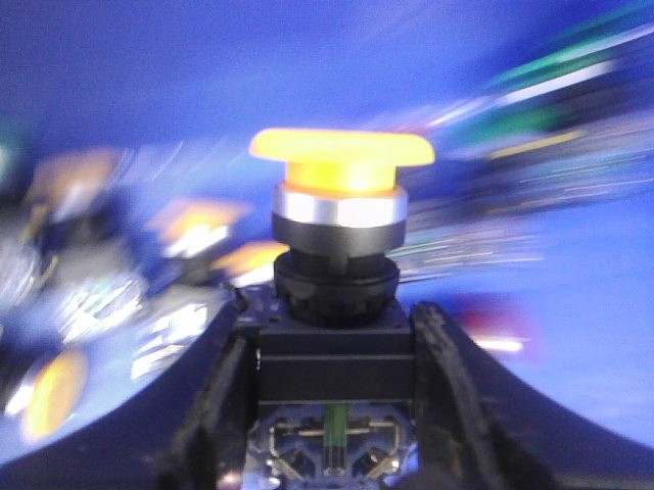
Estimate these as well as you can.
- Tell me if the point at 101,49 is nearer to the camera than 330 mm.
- yes
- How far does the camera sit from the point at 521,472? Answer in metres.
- approx. 0.062 m
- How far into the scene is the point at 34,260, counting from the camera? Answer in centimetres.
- approx. 26.7 cm
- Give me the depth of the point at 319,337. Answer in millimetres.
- approx. 103 mm
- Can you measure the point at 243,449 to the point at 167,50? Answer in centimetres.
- approx. 20.4 cm
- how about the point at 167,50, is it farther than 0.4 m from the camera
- no
